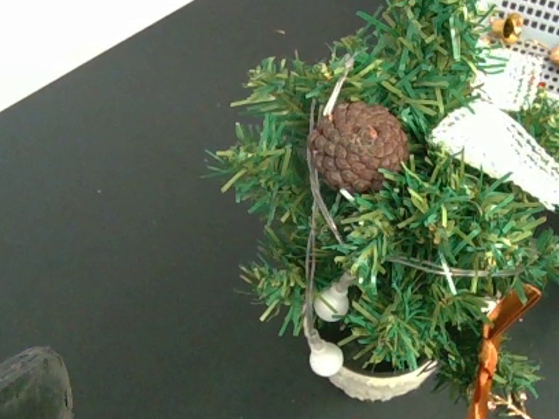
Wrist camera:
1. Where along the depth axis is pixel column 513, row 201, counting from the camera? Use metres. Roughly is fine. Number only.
0.20
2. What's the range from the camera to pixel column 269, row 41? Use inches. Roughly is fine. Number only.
26
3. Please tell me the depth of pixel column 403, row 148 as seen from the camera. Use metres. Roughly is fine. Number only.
0.21
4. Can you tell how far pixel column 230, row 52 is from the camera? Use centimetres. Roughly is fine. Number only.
66
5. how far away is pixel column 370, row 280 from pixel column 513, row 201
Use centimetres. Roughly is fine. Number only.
6
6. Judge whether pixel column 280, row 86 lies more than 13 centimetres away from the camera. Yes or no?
Yes
